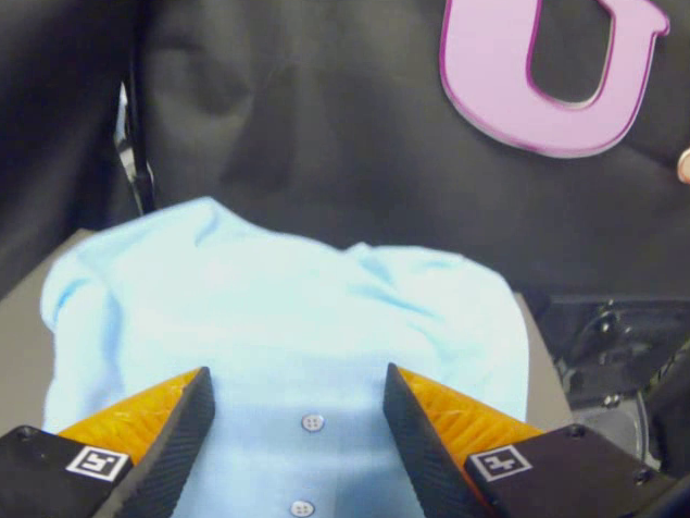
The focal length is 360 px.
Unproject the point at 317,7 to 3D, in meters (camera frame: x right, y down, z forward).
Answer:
(-0.017, -0.258, 0.243)

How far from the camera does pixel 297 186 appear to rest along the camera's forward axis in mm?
377

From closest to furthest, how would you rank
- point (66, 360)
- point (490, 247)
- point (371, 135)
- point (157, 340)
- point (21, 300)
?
point (66, 360) → point (157, 340) → point (21, 300) → point (371, 135) → point (490, 247)

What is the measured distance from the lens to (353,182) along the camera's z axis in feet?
1.216

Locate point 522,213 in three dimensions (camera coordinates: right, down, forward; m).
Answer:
(0.212, -0.057, 0.384)

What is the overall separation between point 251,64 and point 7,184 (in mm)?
257

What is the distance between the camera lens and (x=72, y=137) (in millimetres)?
228

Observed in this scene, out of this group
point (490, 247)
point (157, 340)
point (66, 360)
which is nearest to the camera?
point (66, 360)

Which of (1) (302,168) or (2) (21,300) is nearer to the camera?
(2) (21,300)

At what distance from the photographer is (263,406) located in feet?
0.481

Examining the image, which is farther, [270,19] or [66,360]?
[270,19]

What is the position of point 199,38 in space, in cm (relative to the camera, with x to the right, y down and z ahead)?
(-13.8, -24.6, 26.2)

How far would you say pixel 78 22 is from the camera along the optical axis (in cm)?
17.0

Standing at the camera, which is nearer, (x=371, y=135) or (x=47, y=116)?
(x=47, y=116)

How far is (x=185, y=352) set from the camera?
0.518 feet

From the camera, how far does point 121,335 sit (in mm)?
154

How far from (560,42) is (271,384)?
16.15 inches

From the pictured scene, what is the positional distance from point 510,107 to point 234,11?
0.954 ft

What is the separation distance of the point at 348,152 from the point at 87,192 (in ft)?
0.874

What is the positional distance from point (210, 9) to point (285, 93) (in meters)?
0.129

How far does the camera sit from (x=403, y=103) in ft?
1.011

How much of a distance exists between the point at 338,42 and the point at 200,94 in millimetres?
152

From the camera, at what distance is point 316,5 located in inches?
9.53
